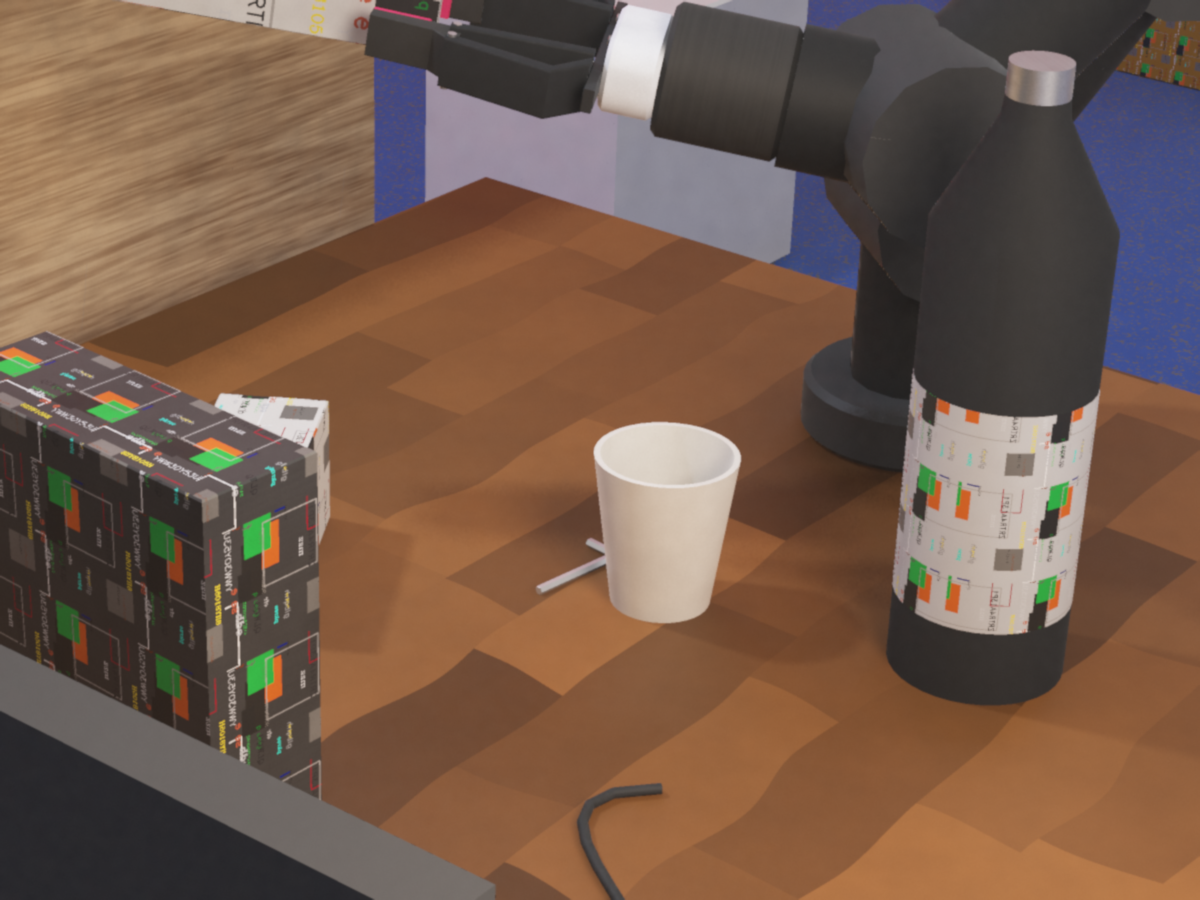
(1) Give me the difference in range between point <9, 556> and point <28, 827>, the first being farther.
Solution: Approximately 1.6ft.
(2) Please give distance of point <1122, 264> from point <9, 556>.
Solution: Approximately 8.3ft.
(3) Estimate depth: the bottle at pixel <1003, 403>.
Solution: Approximately 4.0ft.
